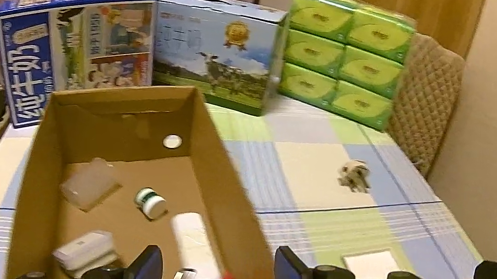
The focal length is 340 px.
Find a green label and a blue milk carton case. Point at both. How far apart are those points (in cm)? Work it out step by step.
Green label: at (151, 202), depth ≈ 43.2 cm
Blue milk carton case: at (77, 53), depth ≈ 52.9 cm
Offset across the image ≈ 28.7 cm
Depth offset = 52.9 − 43.2 = 9.7 cm
Total distance = √(offset across the image² + depth offset²) = √(28.7² + 9.7²) = 30.3 cm
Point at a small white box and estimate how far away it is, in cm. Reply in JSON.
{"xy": [84, 253], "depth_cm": 32.8}
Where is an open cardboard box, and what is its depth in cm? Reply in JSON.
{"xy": [224, 172], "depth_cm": 37.9}
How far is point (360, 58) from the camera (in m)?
0.646
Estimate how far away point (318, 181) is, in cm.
55.8
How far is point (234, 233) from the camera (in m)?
0.351
